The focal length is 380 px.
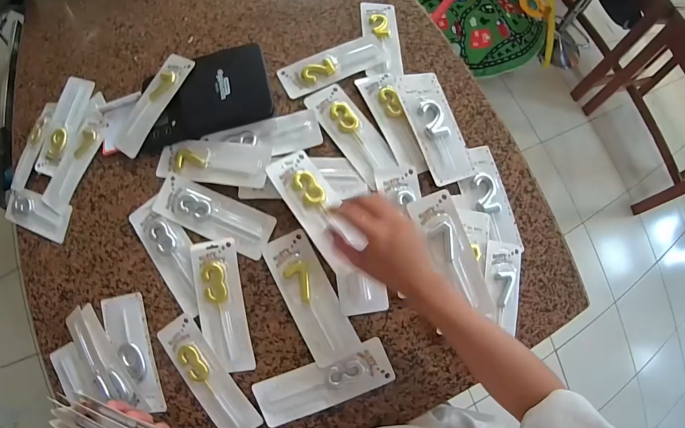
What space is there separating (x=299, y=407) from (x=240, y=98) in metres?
0.41

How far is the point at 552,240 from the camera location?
0.48m

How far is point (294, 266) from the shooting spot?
0.45 metres

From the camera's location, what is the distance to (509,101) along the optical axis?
1.57m

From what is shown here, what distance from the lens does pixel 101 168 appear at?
46.8 centimetres

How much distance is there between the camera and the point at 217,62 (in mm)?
487

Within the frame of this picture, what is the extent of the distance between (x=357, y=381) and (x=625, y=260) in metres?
1.67

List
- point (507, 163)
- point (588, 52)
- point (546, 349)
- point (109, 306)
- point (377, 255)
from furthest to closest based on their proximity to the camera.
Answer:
point (588, 52), point (546, 349), point (507, 163), point (109, 306), point (377, 255)

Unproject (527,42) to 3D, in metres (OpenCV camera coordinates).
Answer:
(0.830, -0.765, 1.397)

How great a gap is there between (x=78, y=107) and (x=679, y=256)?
7.719 feet

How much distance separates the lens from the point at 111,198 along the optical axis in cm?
45.8

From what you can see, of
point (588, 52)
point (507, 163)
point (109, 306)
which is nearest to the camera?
point (109, 306)

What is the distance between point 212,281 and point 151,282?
0.291ft

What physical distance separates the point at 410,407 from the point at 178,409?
290 millimetres

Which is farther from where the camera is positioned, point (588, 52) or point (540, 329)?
point (588, 52)

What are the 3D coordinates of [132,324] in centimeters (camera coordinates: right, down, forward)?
(-27.0, 14.3, 41.4)

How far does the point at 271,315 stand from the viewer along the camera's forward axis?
1.412ft

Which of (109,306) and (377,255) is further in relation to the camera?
(109,306)

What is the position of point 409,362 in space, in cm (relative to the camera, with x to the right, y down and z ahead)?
(8.2, 18.1, 42.5)

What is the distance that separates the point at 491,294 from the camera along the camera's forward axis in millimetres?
441

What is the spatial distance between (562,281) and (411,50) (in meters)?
0.42

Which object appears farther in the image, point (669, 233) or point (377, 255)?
point (669, 233)

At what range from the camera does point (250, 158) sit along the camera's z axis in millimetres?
464
